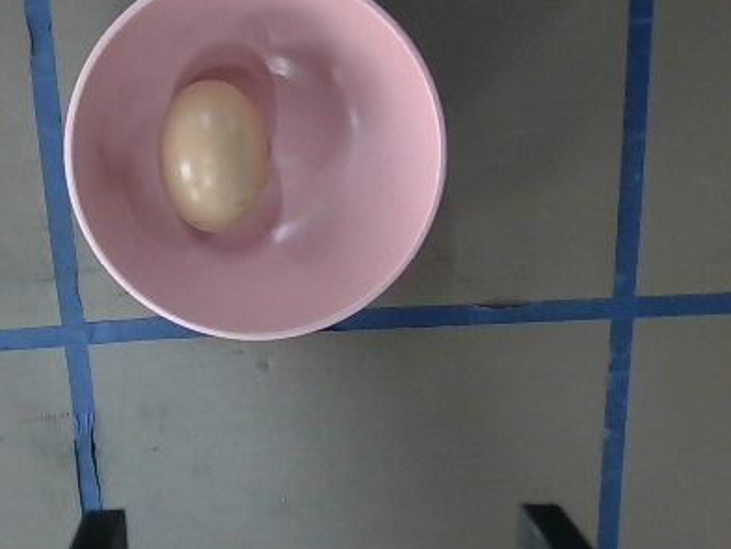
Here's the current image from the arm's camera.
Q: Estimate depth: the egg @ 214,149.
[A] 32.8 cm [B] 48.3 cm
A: [A]
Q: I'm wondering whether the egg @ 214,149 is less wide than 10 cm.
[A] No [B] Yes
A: [B]
